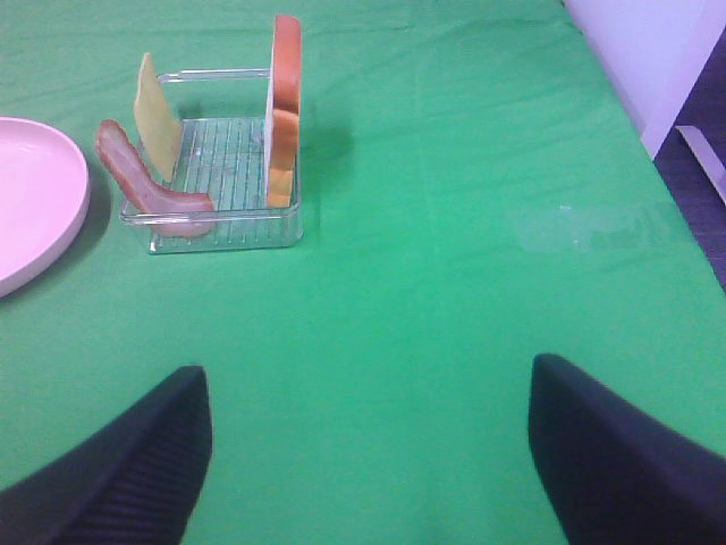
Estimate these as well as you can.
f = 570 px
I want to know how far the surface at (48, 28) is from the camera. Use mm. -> 671 mm
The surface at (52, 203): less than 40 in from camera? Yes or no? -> yes
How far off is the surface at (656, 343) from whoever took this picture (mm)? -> 411 mm
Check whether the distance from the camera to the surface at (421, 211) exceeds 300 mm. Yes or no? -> yes
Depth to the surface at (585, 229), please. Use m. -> 0.482 m
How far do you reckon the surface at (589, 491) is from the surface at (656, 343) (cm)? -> 36.1 cm
